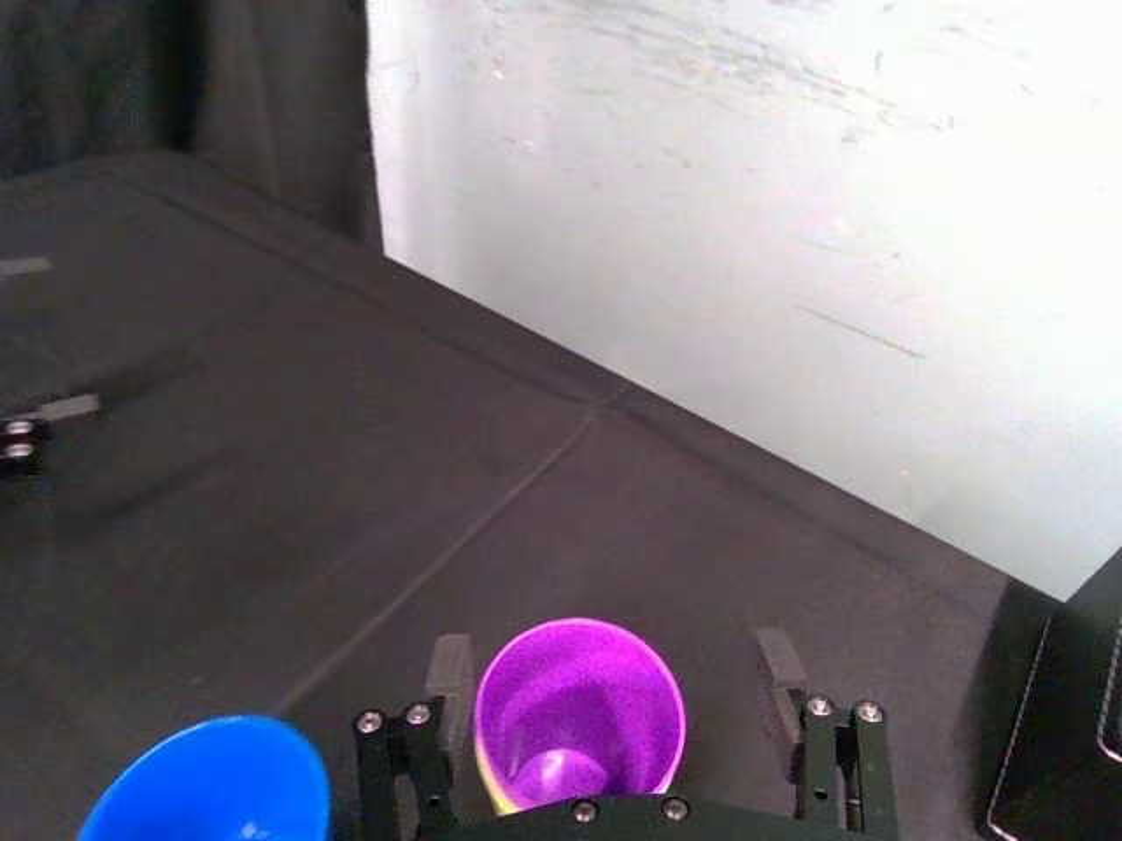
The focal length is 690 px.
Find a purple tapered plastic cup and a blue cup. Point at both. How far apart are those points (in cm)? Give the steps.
Purple tapered plastic cup: pixel (579, 705), depth ≈ 25.7 cm
Blue cup: pixel (239, 778), depth ≈ 22.6 cm
Difference across the image ≈ 11.3 cm
Depth difference = 25.7 − 22.6 = 3.1 cm
Total distance = √(difference across the image² + depth difference²) = √(11.3² + 3.1²) = 11.7 cm
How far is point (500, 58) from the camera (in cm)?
74.0
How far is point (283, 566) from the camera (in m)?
0.350
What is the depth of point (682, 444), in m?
0.437
